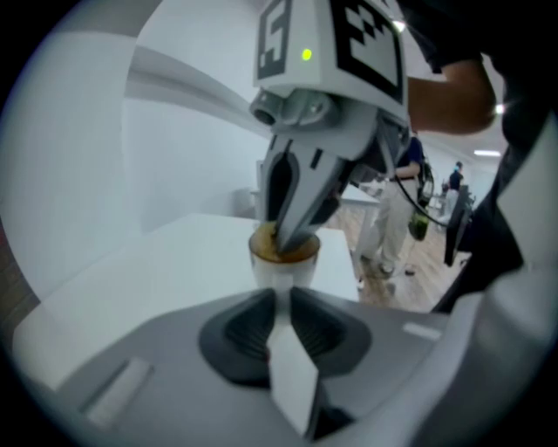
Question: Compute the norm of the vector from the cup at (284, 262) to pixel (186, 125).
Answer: 847 millimeters

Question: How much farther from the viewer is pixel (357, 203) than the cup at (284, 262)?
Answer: 703 millimeters

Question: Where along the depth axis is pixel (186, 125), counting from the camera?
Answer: 512 millimeters

